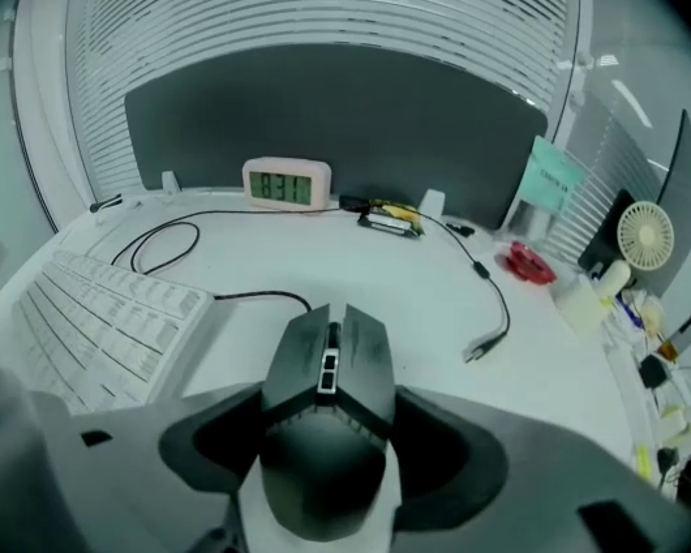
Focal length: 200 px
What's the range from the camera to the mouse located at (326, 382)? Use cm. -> Maybe 9.1 cm.
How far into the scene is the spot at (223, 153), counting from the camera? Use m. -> Roughly 0.287 m.
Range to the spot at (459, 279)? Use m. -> It's roughly 0.225 m from the lens.
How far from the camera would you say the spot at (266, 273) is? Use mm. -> Its depth is about 189 mm.
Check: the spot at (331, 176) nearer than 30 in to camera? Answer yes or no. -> yes
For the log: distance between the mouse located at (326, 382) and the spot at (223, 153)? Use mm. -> Approximately 399 mm.
